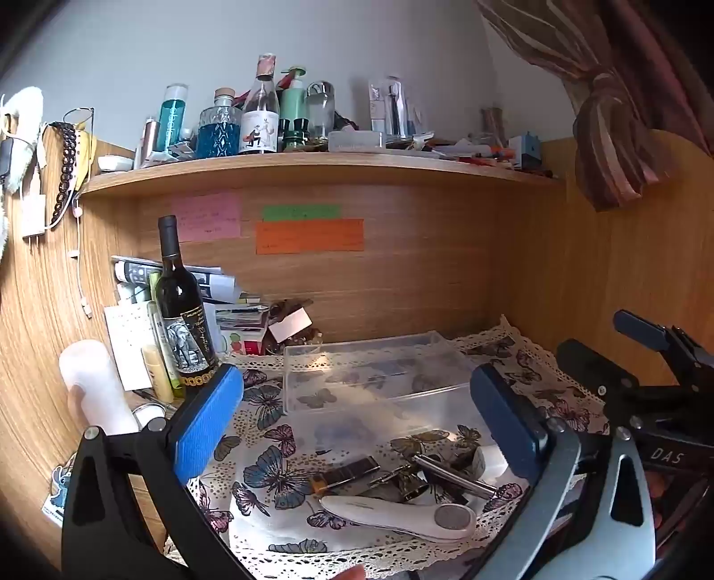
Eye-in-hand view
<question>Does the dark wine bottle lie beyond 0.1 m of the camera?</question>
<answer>yep</answer>
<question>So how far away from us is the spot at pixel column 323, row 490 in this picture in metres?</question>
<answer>0.227 m</answer>
